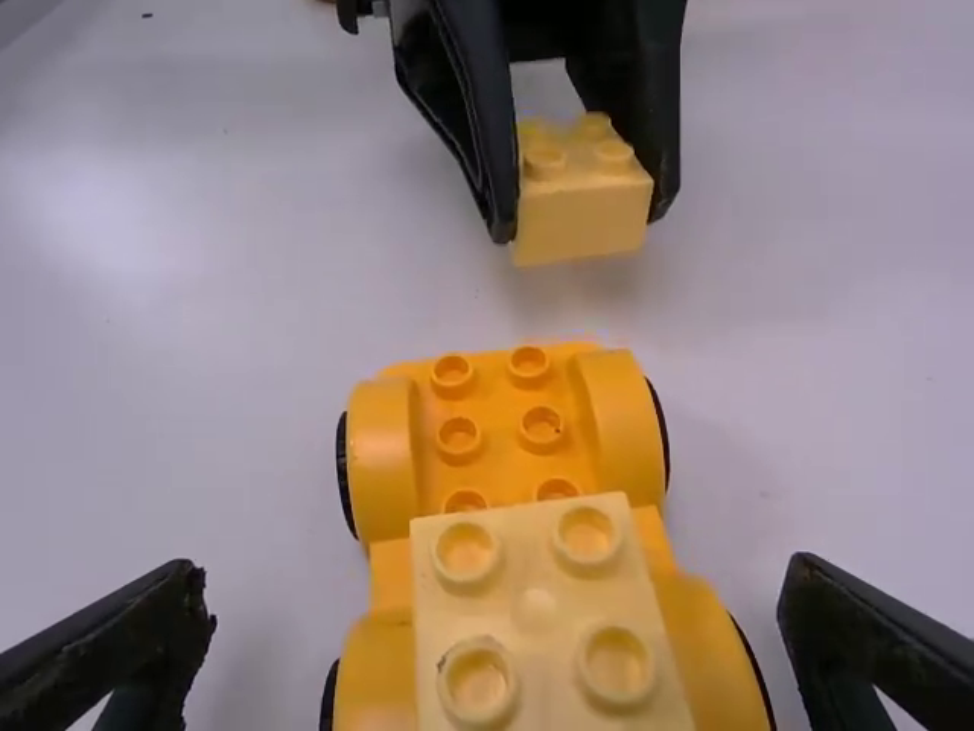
Is 200 mm more than the distance from the fingertips to the loose yellow block near (580, 221)?

Yes.

Determine the left-right offset of the mounted yellow block near (531, 603) from the fingertips.

To line the gripper up with the mounted yellow block near (531, 603), it needs to move 5 mm right.

